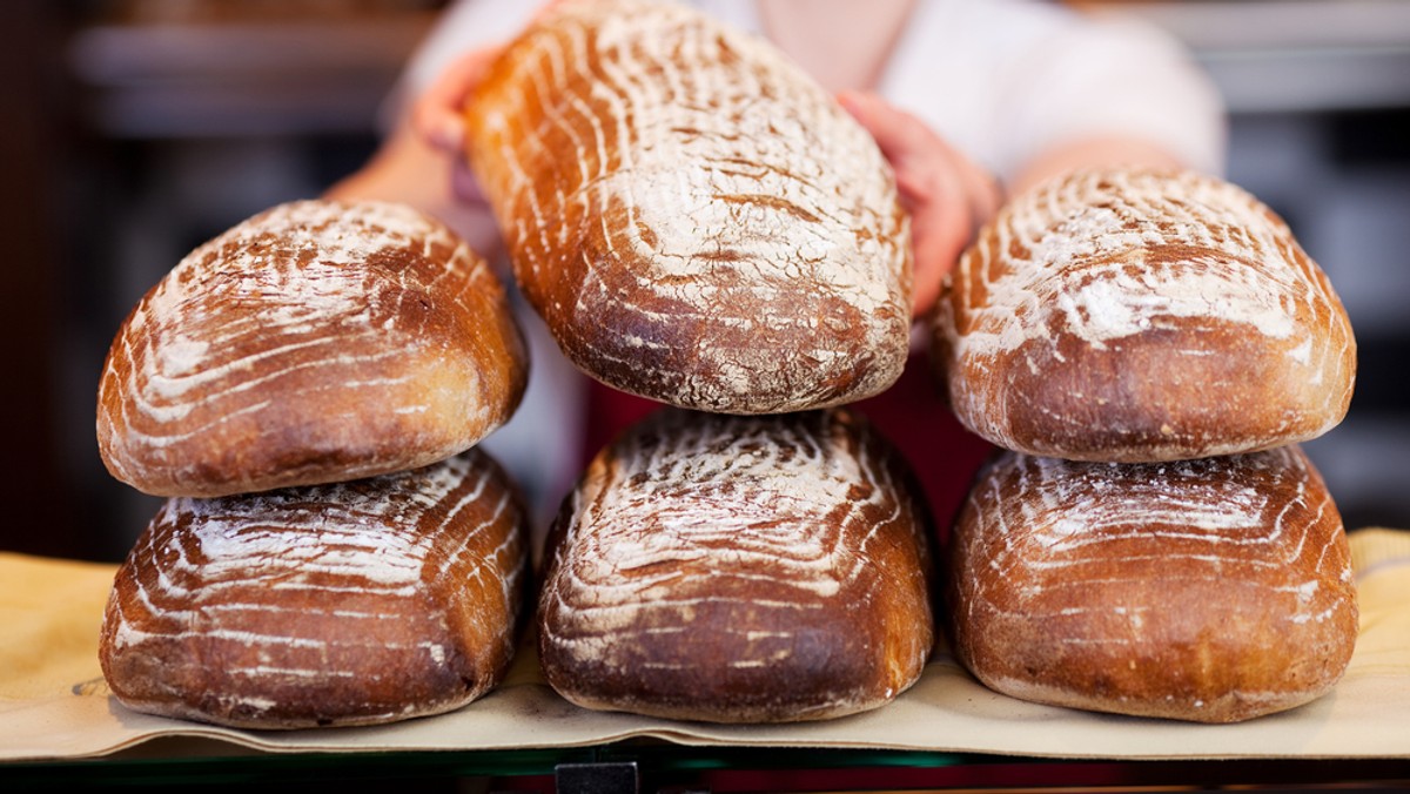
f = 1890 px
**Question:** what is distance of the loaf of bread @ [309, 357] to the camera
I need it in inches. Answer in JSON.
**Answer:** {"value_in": 25.3}

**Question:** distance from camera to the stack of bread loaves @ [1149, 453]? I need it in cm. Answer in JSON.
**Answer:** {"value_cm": 64.6}

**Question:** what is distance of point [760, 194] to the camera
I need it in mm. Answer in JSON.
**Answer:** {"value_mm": 681}

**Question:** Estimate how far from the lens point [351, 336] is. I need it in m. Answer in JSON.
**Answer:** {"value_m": 0.651}

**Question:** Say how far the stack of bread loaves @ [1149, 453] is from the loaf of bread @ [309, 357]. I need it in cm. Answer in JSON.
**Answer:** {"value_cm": 28.8}

